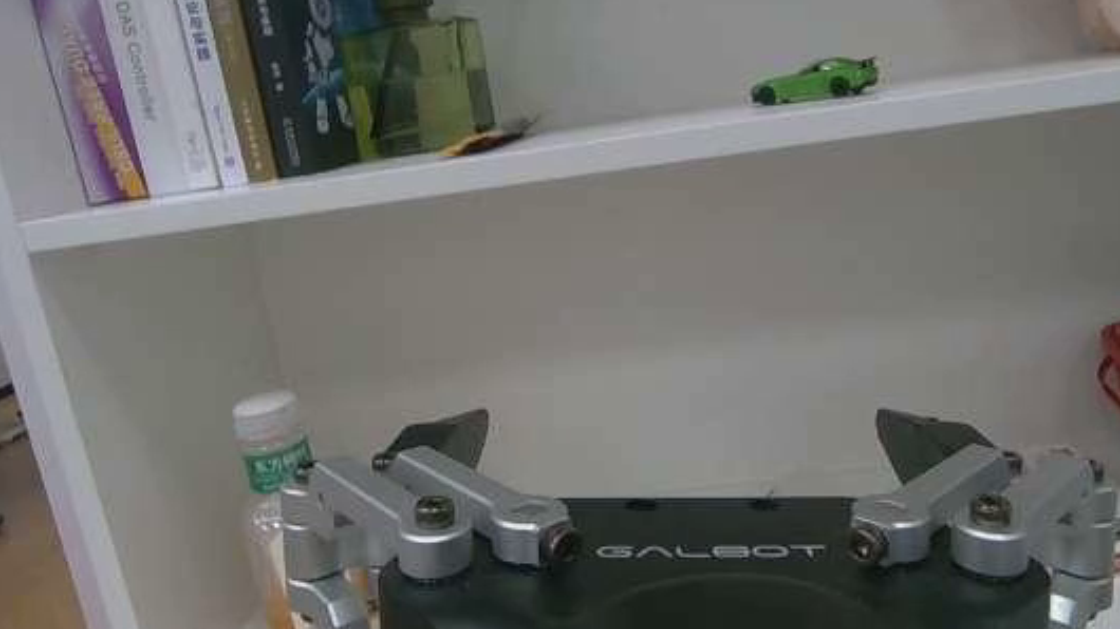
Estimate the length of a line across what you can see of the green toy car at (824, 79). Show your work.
True size ~ 8.2 cm
Opposite edges: (751, 90), (879, 72)
Apparent size = sqrt((879 - 751)**2 + (90 - 72)**2) = 129 px
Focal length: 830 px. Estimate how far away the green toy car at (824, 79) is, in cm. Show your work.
Depth = focal length * true size / apparent size = 830 * 8.2 / 129 = 52.8 cm
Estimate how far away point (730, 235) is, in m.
0.712
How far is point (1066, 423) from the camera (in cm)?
73.1
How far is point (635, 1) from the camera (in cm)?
67.8
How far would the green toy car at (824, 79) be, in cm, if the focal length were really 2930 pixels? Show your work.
Depth = focal length * true size / apparent size = 2930 * 8.2 / 129 = 186.2 cm
